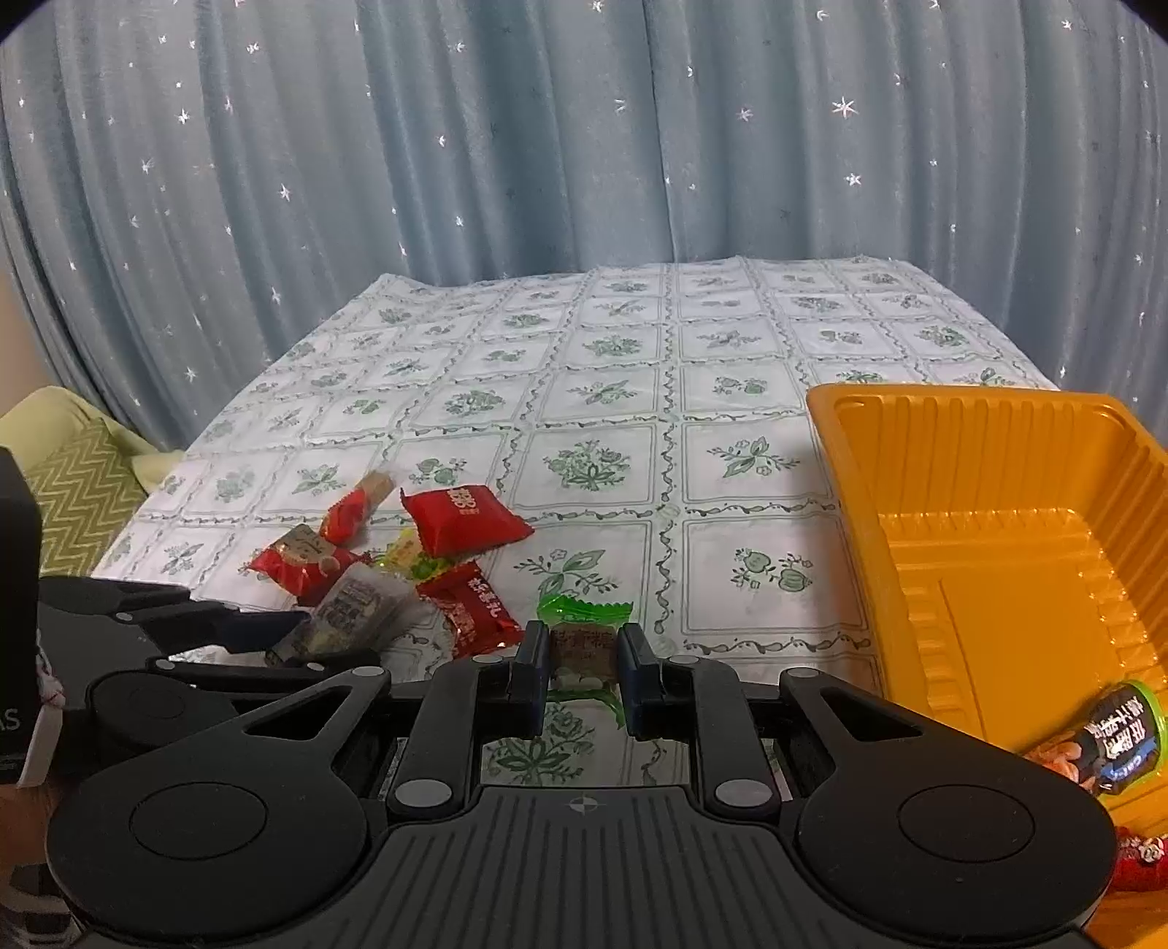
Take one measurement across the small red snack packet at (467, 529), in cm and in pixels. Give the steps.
Physical size ≈ 3.9 cm
Endpoints: (464, 485), (470, 555)
Size in the image = √((470 - 464)² + (555 - 485)²) = 70 px
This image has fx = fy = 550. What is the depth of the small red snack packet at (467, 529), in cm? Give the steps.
Depth = focal length · physical size / size in the image = 550 · 3.9 / 70 = 30.6 cm
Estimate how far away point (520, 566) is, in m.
0.28
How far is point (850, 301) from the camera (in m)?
0.49
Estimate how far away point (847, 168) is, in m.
0.56
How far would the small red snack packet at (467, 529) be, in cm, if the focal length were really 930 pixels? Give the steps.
Depth = focal length · physical size / size in the image = 930 · 3.9 / 70 = 51.8 cm
